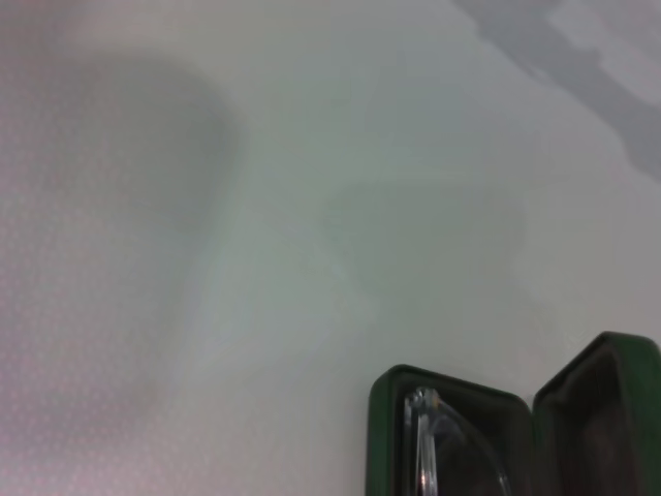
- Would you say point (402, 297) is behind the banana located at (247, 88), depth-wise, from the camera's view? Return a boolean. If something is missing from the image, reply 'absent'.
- absent
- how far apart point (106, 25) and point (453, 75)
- The distance separating point (106, 25) and point (453, 75) is roughly 19.7 centimeters.
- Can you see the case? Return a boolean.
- true
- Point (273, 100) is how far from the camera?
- Relative to the camera, point (273, 100) sits at a depth of 29.8 centimeters.
